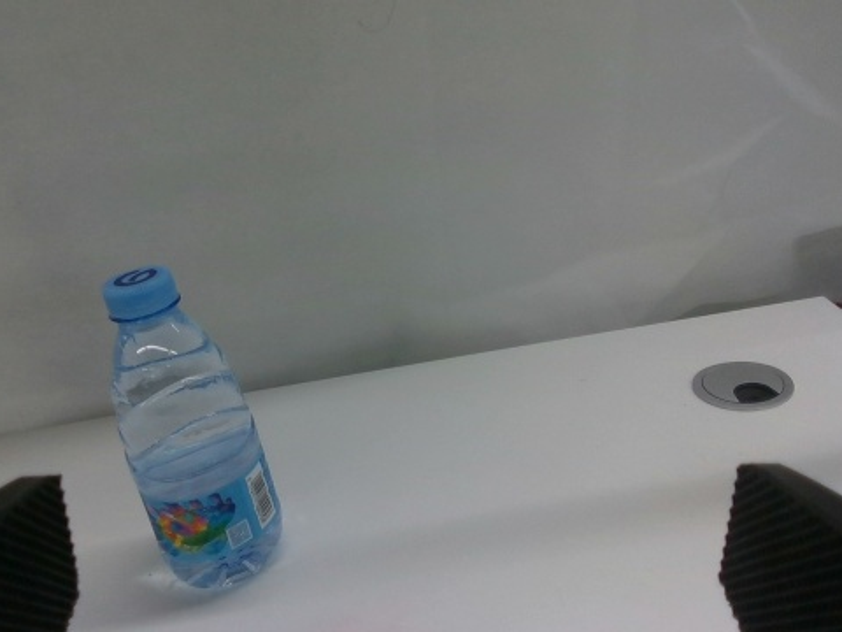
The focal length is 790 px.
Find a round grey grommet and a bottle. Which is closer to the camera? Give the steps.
Round grey grommet: pixel (735, 385), depth ≈ 49.1 cm
Bottle: pixel (186, 422), depth ≈ 36.9 cm
Comparison: 36.9 < 49.1
Answer: bottle
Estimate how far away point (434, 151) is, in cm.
54.9
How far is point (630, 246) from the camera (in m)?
0.600
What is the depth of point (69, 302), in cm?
57.3
